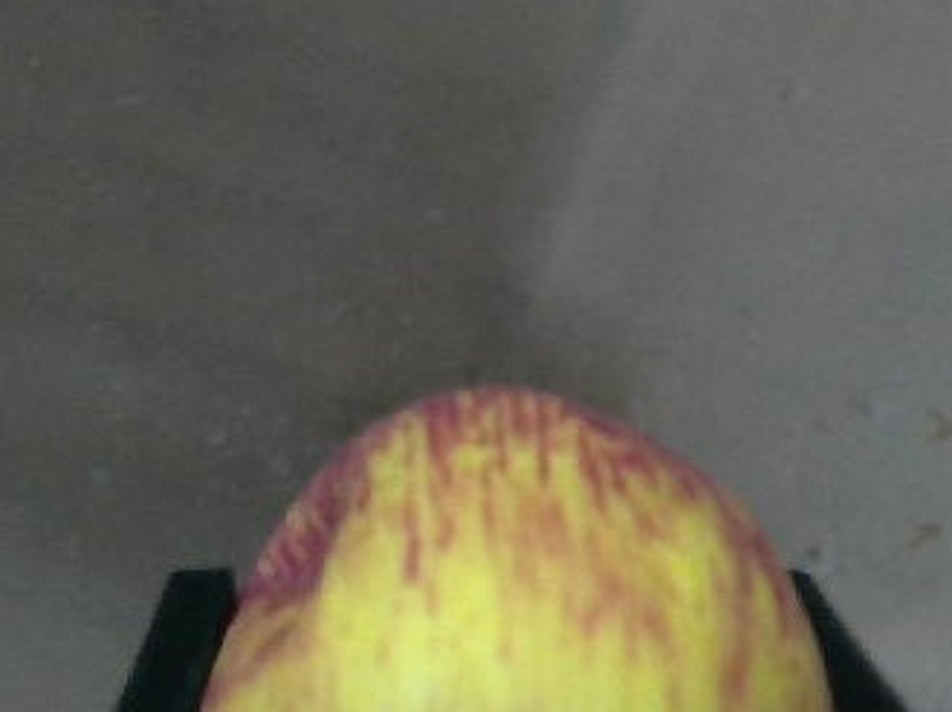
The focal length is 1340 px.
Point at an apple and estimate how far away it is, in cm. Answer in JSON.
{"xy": [516, 670], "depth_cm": 9.8}
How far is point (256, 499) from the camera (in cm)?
16.3
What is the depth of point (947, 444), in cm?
15.8
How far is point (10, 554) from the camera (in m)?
0.167
